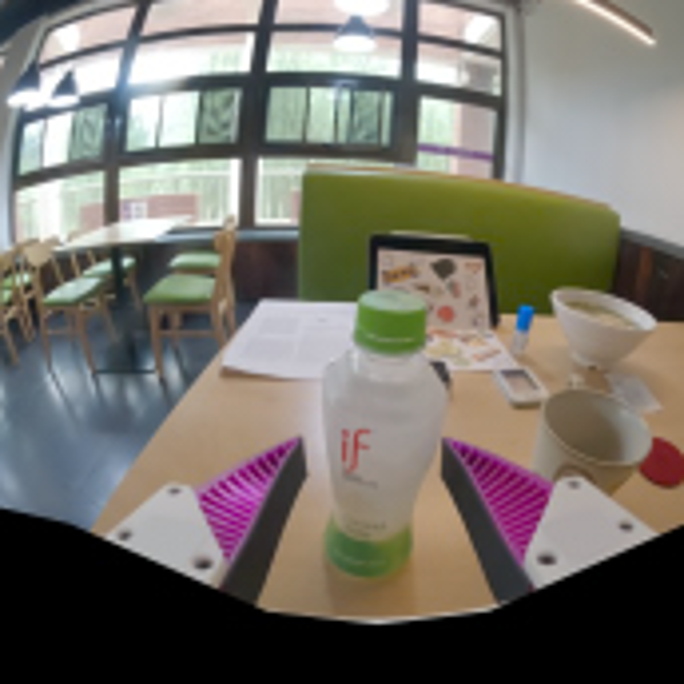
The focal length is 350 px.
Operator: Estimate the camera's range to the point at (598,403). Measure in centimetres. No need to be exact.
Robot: 26 cm
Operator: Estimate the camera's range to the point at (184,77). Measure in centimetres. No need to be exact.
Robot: 215 cm
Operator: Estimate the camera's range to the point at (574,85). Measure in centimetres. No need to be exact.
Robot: 147 cm
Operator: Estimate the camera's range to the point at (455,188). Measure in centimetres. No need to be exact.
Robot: 108 cm
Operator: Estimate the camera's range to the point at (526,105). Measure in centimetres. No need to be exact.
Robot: 220 cm
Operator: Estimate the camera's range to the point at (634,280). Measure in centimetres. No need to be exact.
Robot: 103 cm
